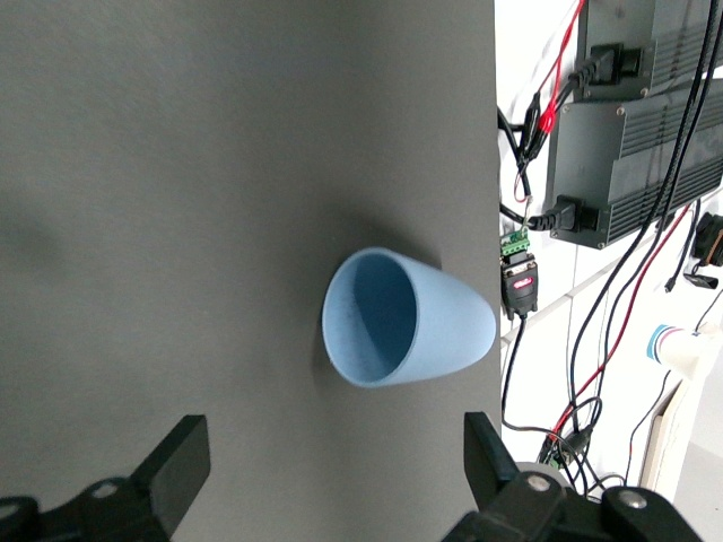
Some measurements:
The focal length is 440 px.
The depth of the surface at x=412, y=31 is 25.5 cm.
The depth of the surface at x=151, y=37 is 18.0 cm.
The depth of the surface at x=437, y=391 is 37.1 cm.
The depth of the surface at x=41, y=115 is 16.7 cm.
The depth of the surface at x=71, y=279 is 18.9 cm.
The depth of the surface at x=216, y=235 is 22.1 cm.
